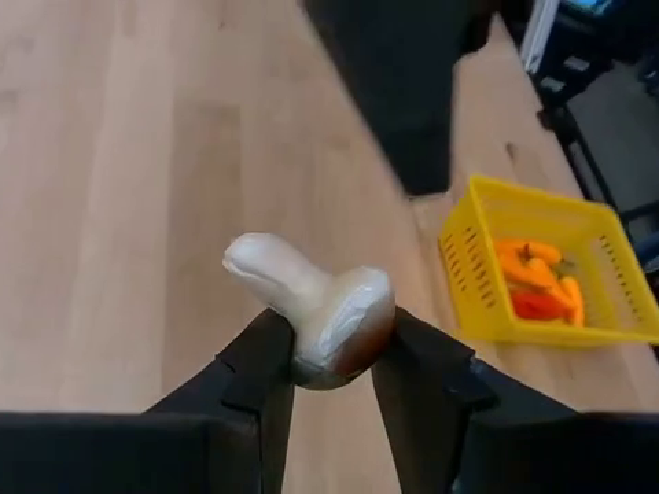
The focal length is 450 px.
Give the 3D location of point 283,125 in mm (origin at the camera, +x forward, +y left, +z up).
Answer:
(346, 36, 95)

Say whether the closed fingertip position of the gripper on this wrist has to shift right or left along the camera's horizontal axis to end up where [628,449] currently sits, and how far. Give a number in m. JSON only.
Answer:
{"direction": "right", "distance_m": 0.023}

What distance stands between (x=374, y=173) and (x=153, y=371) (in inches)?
8.99

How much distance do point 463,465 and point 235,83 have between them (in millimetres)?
336

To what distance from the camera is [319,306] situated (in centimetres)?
8.7

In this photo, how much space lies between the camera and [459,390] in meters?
0.066

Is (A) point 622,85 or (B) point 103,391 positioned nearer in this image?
(B) point 103,391

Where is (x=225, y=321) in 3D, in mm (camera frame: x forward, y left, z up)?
(252, 60, -43)

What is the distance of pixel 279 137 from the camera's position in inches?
13.33

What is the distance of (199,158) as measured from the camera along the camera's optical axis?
0.296 meters

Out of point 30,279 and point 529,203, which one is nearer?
point 30,279

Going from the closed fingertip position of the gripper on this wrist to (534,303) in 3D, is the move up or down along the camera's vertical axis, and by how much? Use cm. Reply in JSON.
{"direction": "down", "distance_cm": 2.4}

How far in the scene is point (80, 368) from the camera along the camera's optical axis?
20.7 centimetres

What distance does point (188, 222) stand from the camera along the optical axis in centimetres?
27.0

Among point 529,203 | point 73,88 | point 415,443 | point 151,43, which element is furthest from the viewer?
point 529,203

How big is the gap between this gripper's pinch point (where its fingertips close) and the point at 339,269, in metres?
0.195

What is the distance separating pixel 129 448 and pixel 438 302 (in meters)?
0.314

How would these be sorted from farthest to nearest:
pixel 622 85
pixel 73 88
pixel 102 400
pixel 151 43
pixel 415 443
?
1. pixel 622 85
2. pixel 151 43
3. pixel 73 88
4. pixel 102 400
5. pixel 415 443

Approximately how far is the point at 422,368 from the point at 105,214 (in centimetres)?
22.9

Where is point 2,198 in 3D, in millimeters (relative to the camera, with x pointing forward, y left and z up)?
(225, 178, 27)

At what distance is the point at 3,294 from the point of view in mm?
205

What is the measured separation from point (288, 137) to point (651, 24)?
27.11 inches

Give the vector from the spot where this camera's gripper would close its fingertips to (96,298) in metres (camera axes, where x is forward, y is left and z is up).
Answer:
(0.115, 0.124, -0.007)

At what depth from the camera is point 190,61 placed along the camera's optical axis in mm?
335

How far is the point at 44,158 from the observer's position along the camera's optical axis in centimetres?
24.7

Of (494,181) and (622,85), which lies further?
(622,85)

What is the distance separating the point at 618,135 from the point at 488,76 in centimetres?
255.6
